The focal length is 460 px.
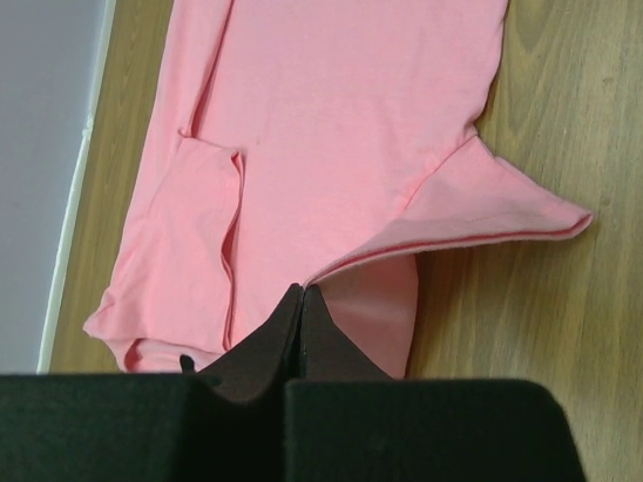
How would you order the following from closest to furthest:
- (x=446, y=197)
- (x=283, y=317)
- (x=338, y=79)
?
(x=283, y=317)
(x=446, y=197)
(x=338, y=79)

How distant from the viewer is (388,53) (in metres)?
0.302

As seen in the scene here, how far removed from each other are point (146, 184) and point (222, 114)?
11.6 centimetres

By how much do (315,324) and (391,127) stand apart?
0.213 metres

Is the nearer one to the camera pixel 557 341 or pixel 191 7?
pixel 557 341

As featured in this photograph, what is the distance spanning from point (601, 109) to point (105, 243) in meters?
0.487

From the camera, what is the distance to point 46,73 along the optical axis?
56.8 cm

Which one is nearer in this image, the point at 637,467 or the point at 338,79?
the point at 637,467

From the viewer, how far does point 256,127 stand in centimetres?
37.5

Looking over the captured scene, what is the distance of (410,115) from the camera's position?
285mm

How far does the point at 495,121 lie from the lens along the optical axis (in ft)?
0.830

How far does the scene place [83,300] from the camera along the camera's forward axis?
0.534m

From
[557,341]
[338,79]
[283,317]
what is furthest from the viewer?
[338,79]

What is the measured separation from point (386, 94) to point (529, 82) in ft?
0.292

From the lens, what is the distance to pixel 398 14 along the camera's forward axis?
0.986 ft

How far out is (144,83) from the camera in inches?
19.74

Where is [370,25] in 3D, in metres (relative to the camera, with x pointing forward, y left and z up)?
(0.314, -0.034, 0.149)

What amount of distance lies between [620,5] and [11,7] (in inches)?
24.32

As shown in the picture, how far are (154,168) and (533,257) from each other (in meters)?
0.358

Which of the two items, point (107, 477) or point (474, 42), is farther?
point (474, 42)

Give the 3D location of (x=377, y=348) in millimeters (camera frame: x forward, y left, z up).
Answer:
(224, -27, -53)

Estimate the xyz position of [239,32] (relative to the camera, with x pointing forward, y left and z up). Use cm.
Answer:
(40.3, 7.2, 18.5)

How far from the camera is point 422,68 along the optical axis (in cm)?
28.4
